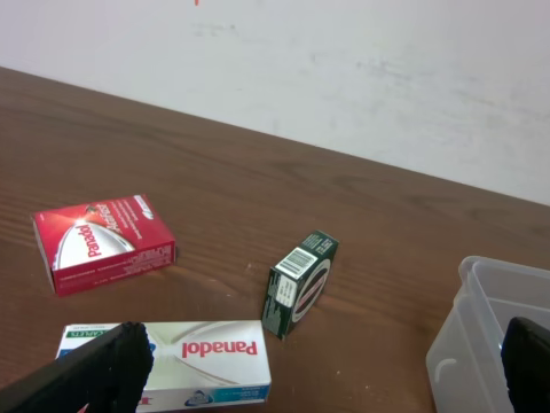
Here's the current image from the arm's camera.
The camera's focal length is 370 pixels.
Q: Moving the red box @ (104, 239) which way, right or left, would make it less off-centre in the picture?
A: Right
Q: From the middle of the image, which direction, right or left, should a sideways sweep go so that it reaches the border having never met the red box @ (104, 239)?
A: Right
